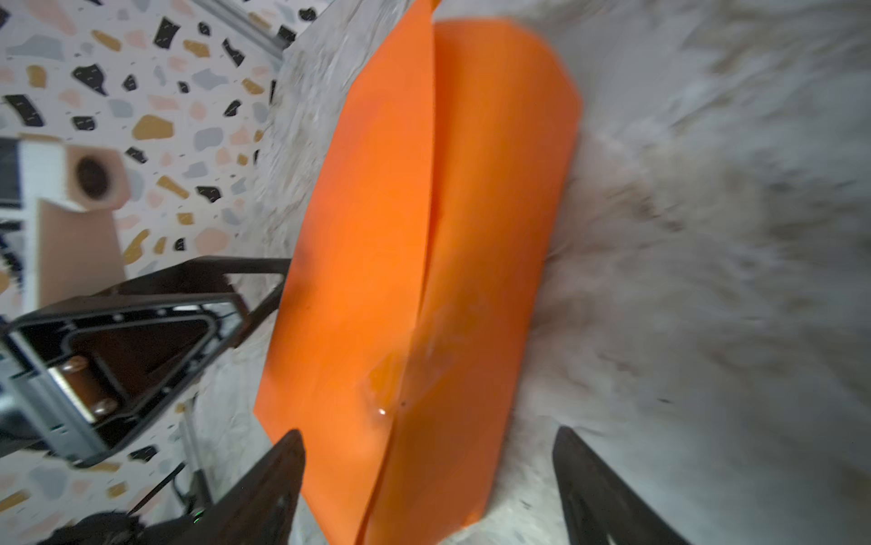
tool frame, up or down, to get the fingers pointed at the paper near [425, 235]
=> up
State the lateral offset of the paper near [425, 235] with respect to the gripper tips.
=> 0.1 in to the left
